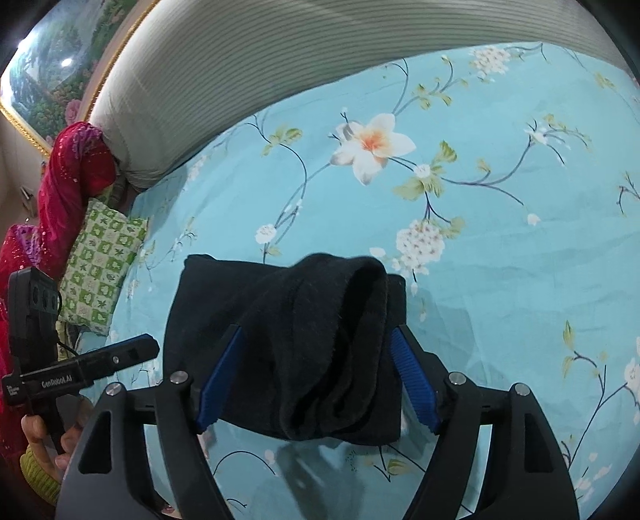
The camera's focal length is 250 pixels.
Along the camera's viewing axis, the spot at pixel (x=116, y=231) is 45.5 cm out.
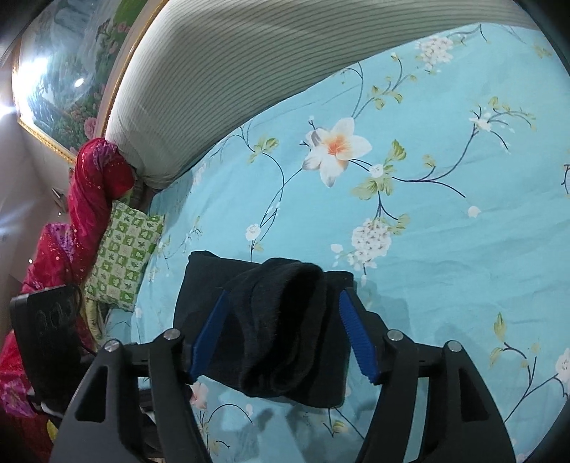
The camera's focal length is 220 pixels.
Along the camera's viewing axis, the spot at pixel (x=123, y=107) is 37.2 cm out.
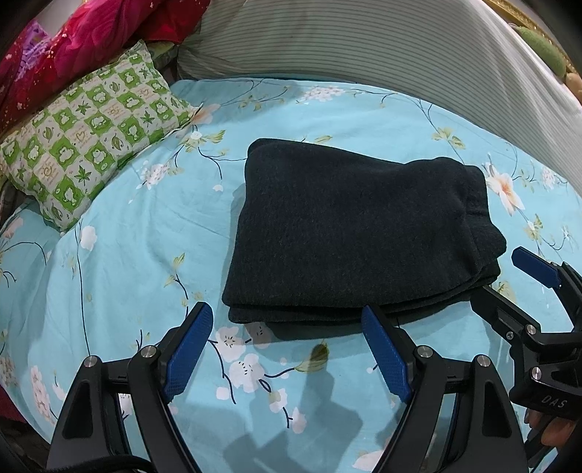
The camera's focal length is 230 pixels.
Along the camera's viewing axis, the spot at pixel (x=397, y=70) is 34.0 cm out.
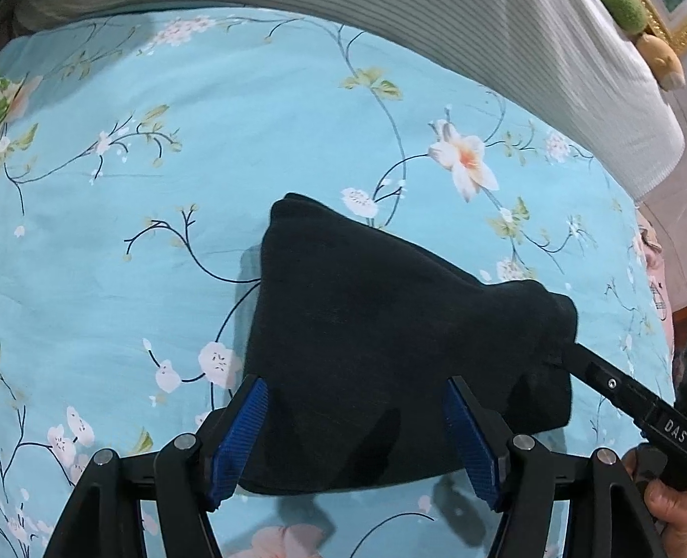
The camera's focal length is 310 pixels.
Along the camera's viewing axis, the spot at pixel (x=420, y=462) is 15.1 cm out.
